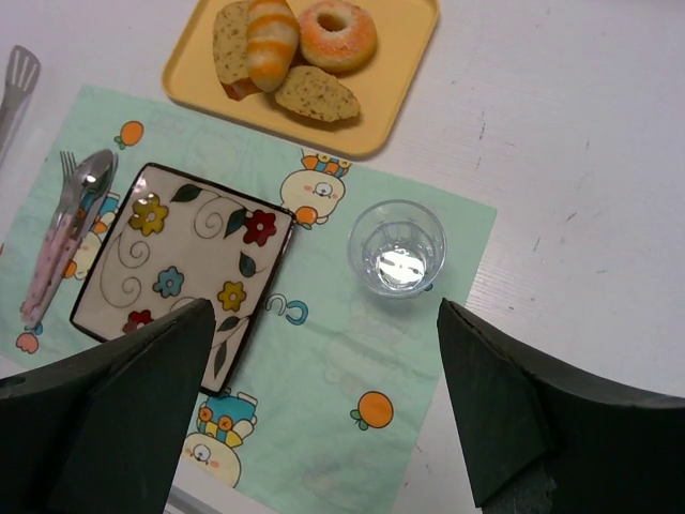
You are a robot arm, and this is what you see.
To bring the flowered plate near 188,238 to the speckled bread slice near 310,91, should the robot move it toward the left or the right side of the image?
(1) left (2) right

(2)

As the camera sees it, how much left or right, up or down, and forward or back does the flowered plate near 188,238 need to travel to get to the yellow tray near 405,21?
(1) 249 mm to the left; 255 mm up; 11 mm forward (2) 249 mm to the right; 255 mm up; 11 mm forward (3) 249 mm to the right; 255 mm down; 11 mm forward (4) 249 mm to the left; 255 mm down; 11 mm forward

(2)

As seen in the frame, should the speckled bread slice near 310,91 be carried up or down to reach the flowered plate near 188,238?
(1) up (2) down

(2)

